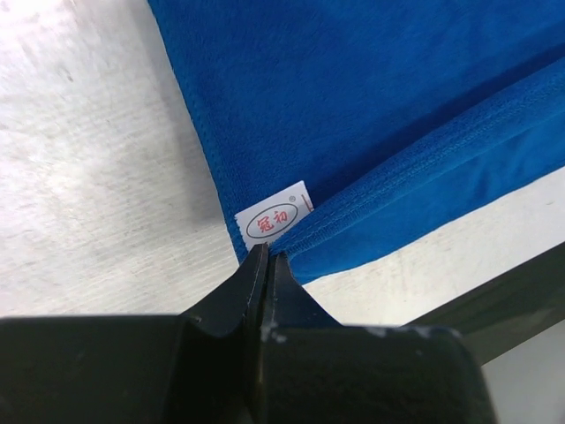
What depth does the camera see the spot at pixel 437,238 at? (in centimetres) A rough figure will do. -> About 25 cm
Is the spot at pixel 277,110 or is the spot at pixel 109,57 the farther one from the camera? -> The spot at pixel 277,110
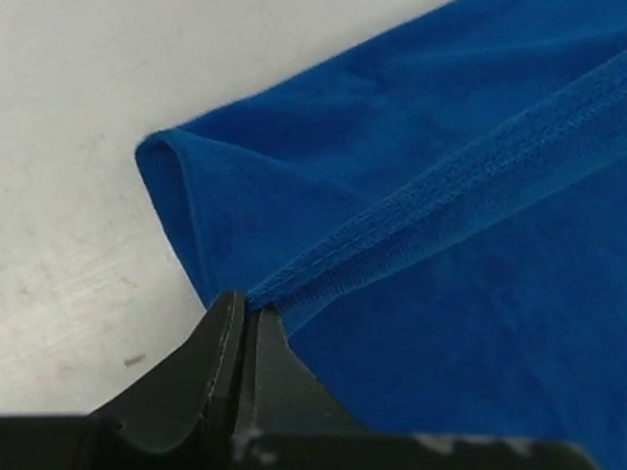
What depth does the camera see the spot at pixel 593,347 at? (in centimetres) A rough figure will do. -> About 39 cm
Is the spot at pixel 91,167 or is the spot at pixel 568,205 the farther one from the camera? -> The spot at pixel 568,205
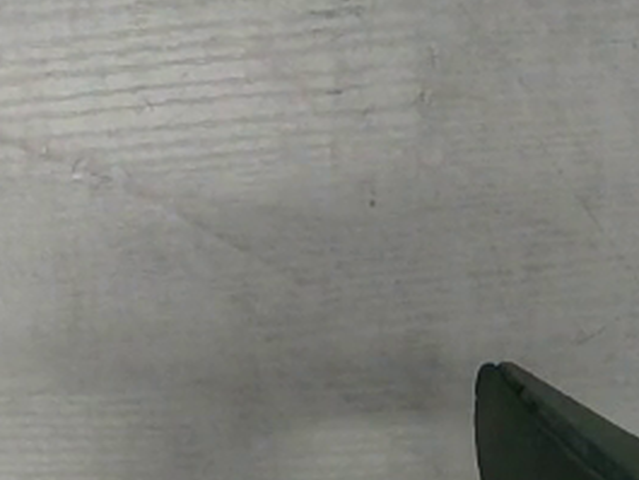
What depth does the camera see the spot at pixel 374,232 at? (in centimetres) A rough figure will do. -> About 22 cm
